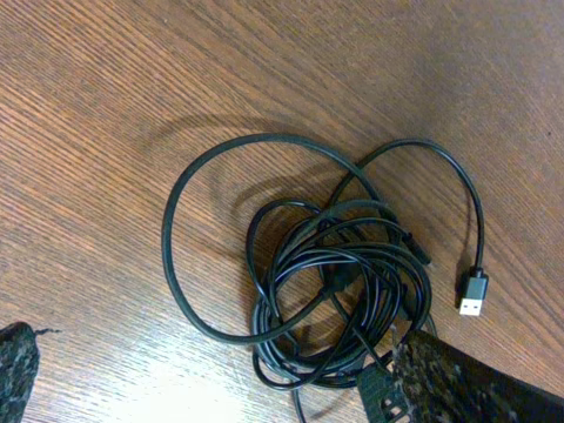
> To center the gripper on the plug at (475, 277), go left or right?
right
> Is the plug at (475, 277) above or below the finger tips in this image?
above
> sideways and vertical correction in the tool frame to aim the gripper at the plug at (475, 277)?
164mm right and 76mm down
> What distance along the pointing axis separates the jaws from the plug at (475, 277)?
134mm
